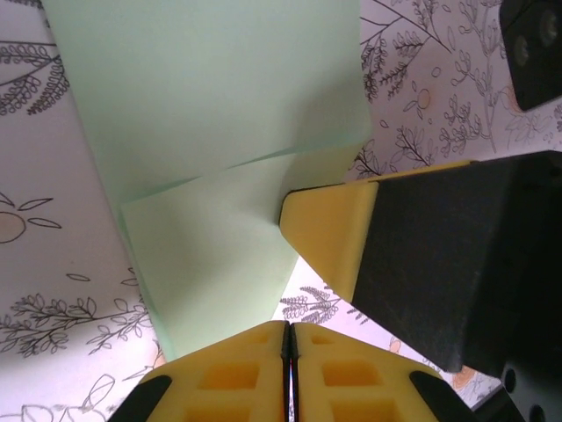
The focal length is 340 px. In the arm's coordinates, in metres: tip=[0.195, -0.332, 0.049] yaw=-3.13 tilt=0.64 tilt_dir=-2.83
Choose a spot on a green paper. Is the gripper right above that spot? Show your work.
Green paper: pixel (215, 259)
Where the gripper would land: (232, 287)
Error right in the picture ≈ -0.006 m
Error up in the picture ≈ 0.012 m
Picture right, in the arm's axes = (cos(yaw), sin(yaw)) = (cos(-3.13), sin(-3.13)) = (-1.000, -0.012)
Picture up, in the arm's axes = (-sin(yaw), cos(yaw)) = (0.012, -1.000)
Move = error right × picture right + error up × picture up = -0.006 × (-1.000, -0.012) + 0.012 × (0.012, -1.000) = (0.006, -0.012) m
New position = tip + move = (0.195, -0.332) + (0.006, -0.012) = (0.201, -0.344) m
Length of the move = √(0.006² + (-0.012)²) = 0.013 m
Lined up (within 0.02 m)? 0.013 < 0.02, so yes
